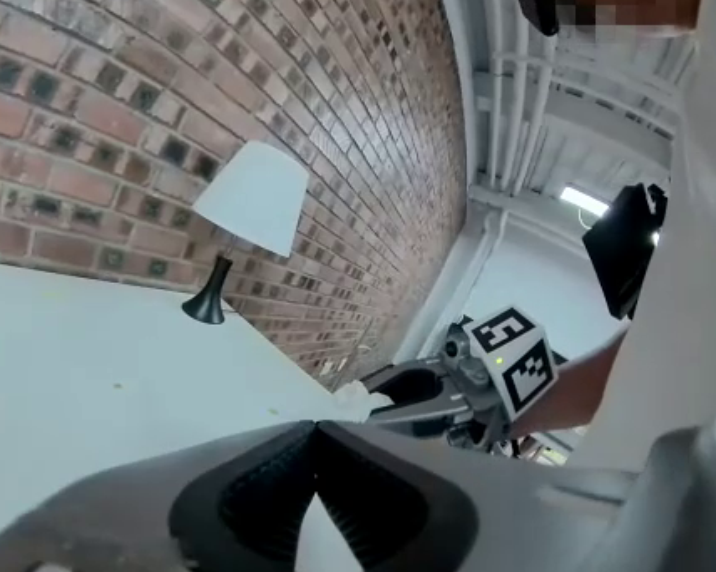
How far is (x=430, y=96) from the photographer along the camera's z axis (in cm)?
111.3

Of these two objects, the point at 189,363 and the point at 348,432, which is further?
the point at 189,363

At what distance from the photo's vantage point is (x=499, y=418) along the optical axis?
212 millimetres

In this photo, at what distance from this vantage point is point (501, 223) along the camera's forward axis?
9.438 ft

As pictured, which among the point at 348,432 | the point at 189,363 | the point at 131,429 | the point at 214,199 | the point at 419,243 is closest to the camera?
the point at 348,432

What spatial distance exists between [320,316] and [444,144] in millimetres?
1334

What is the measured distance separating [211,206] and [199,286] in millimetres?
271

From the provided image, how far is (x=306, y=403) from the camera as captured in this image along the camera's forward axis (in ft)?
1.295

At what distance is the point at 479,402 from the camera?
0.214m

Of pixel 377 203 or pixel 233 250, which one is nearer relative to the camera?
pixel 233 250

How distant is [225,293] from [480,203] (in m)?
3.155

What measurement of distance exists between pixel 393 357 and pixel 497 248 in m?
1.925

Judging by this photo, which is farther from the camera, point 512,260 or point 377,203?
point 512,260

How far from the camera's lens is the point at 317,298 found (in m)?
1.064

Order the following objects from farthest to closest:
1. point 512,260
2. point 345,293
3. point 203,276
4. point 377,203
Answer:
point 512,260 > point 345,293 > point 377,203 > point 203,276

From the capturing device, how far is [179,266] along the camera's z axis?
0.483 metres

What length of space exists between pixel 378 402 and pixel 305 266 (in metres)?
0.710

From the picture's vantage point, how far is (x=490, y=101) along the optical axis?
1.620m

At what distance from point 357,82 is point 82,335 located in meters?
0.925

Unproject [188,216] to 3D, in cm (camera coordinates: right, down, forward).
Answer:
(-35.5, -15.4, 45.2)

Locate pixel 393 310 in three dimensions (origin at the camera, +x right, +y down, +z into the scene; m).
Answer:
(0.318, 0.212, 2.246)

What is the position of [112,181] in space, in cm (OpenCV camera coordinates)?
(-41.2, -19.1, 29.5)

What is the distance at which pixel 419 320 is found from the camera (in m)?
3.271
